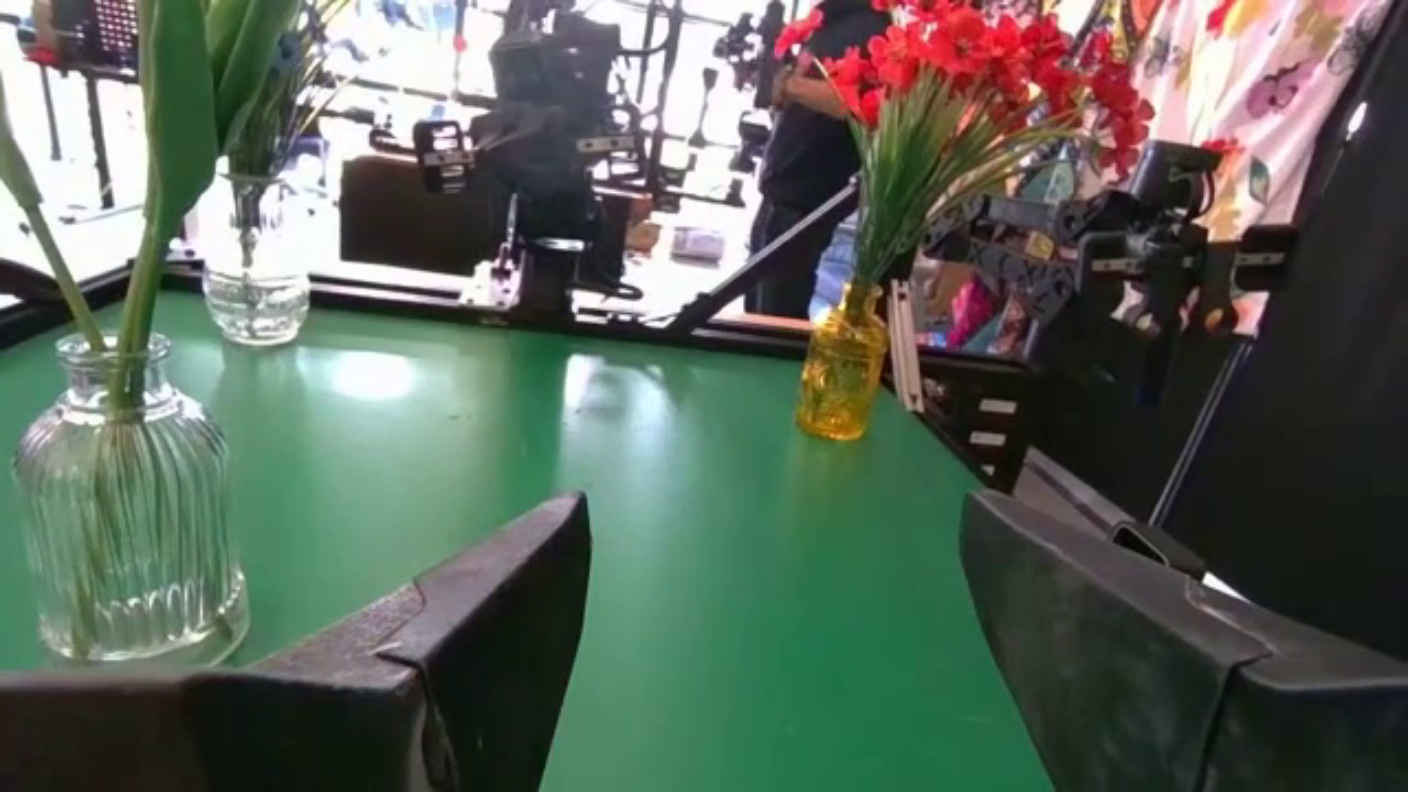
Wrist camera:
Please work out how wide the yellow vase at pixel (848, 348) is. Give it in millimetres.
Around 61mm.
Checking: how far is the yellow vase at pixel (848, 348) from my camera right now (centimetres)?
Around 59.2cm.
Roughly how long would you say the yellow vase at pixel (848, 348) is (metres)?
Around 0.131m.
